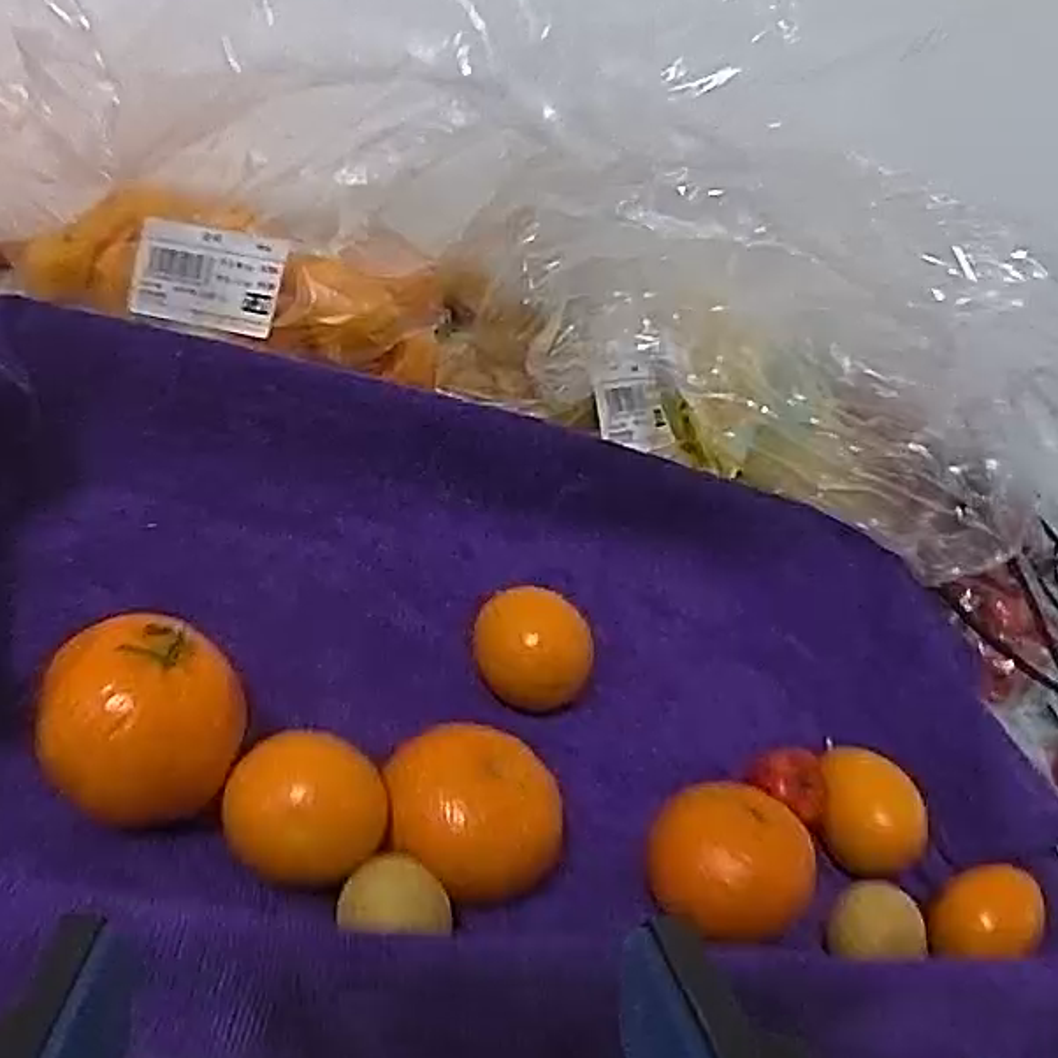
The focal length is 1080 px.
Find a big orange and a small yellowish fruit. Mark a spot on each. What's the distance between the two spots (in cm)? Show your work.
Big orange: at (141, 719), depth ≈ 20.6 cm
Small yellowish fruit: at (396, 898), depth ≈ 21.0 cm
Difference across the image ≈ 6.1 cm
Depth difference = 21.0 − 20.6 = 0.4 cm
Total distance = √(difference across the image² + depth difference²) = √(6.1² + 0.4²) = 6.1 cm
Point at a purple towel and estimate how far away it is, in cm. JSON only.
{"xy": [322, 517], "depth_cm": 33.4}
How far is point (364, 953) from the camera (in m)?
0.185
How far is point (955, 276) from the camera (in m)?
0.252
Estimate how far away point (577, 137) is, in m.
0.332
